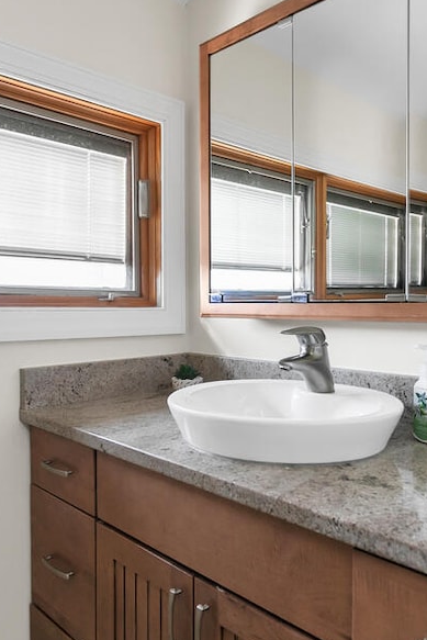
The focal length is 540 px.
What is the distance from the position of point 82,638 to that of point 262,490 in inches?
28.2

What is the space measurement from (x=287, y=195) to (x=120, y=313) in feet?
1.88

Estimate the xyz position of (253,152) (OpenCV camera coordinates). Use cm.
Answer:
(11, -47, 151)

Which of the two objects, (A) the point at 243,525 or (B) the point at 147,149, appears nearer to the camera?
(A) the point at 243,525

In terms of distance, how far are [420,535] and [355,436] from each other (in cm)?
25

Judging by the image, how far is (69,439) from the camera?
1.20m

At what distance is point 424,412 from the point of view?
3.43 feet

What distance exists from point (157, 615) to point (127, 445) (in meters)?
0.31

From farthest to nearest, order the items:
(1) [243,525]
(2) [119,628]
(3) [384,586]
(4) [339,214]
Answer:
(4) [339,214], (2) [119,628], (1) [243,525], (3) [384,586]

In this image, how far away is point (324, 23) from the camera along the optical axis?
1328 mm

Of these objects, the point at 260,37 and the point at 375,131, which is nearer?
the point at 375,131

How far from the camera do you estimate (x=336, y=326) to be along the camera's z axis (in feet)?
4.49

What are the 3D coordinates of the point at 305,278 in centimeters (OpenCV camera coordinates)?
(24, -11, 139)

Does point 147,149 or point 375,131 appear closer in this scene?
point 375,131

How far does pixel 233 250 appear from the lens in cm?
157

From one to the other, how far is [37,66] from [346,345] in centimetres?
105

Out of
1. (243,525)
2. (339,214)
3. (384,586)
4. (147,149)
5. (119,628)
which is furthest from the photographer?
(147,149)

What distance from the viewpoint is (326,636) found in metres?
0.72

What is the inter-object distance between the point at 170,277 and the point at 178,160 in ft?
1.22

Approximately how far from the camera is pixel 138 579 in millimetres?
1025

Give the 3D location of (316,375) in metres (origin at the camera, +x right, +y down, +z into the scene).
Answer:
(0.23, 0.12, 1.19)

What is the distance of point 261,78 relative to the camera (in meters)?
1.49

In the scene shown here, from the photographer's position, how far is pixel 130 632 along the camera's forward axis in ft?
3.44
